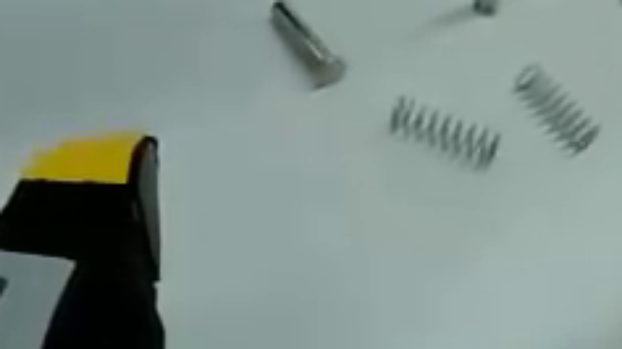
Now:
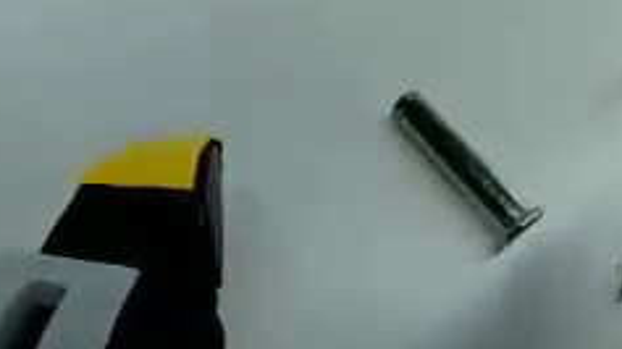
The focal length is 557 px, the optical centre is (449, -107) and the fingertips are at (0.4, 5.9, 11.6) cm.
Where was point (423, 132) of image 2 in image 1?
[287, 17]
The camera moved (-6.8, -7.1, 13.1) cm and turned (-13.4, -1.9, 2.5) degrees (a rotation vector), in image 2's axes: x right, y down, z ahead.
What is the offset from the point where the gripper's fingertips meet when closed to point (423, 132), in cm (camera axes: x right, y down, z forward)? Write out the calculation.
In image 1: (287, 17)
Lens distortion: large, but it mostly cancels out here
Without the rotation = (287, 17) rotated by (13.4, 1.9, -2.5) degrees = (313, -109)
Shift in y = -109 - 132 = -241 px
Pixels from centre = -109 - (-107) = -2 px
Depth = (focal length * move down - pixels from centre * move ahead) / shift = (557 * (-7.1) - (-2) * 13.1) / (-241) = (-3954.7 - (-26.2)) / (-241) = -3928.5 / (-241) = 16.3 cm
Right of the camera ~ -0.8 cm
Down from the camera ~ 7.5 cm
From the fingertips = (right, down, depth) - fingertips = (-0.8, 7.5, 16.3) - (0.4, 5.9, 11.6) = (-1.2, 1.6, 4.7) cm
Between the fingers? no
